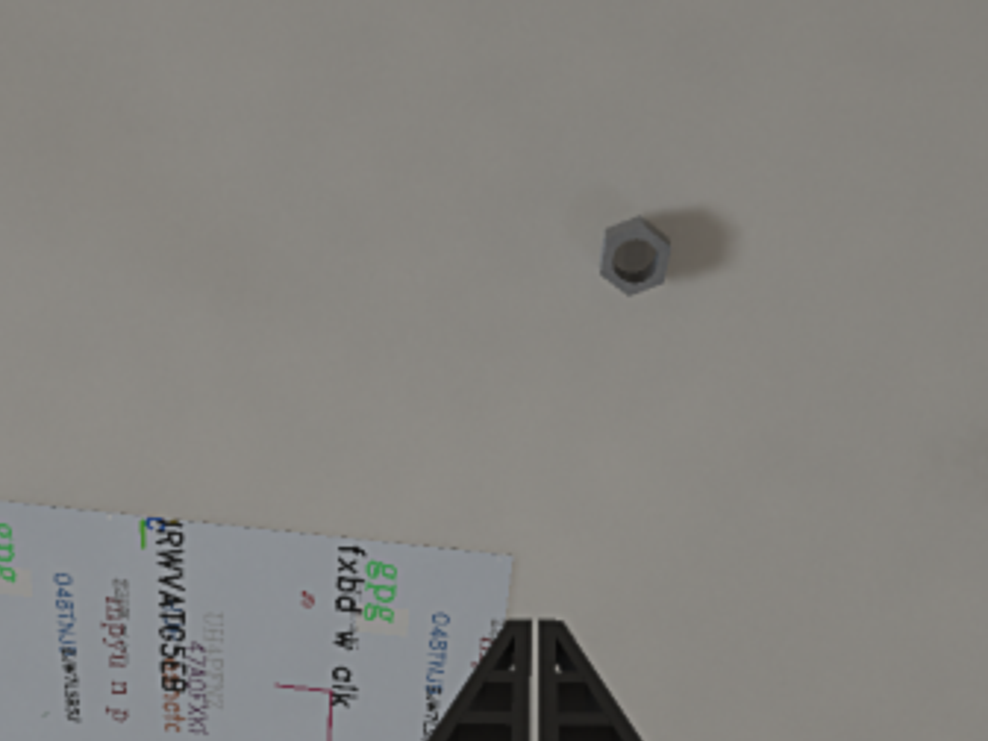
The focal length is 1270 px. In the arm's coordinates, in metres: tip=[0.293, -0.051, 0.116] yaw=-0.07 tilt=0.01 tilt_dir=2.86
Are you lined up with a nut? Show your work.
Nut: pixel (648, 271)
Going straight down, the gripper lands at: (537, 493)
Offset right in the image ≈ 0.016 m
Offset up in the image ≈ 0.039 m
Image right, in the arm's axes = (cos(yaw), sin(yaw)) = (cos(-0.07), sin(-0.07)) = (0.998, -0.070)
Image up, in the arm's axes = (-sin(yaw), cos(yaw)) = (0.070, 0.998)
Move = offset right · image right + offset up · image up = 0.016 · (0.998, -0.070) + 0.039 · (0.070, 0.998) = (0.019, 0.038) m
New position = tip + move = (0.293, -0.051) + (0.019, 0.038) = (0.312, -0.013) m
Length of the move = √(0.019² + 0.038²) = 0.042 m
Lined up (within 0.02 m)? 0.042 ≥ 0.02, so no
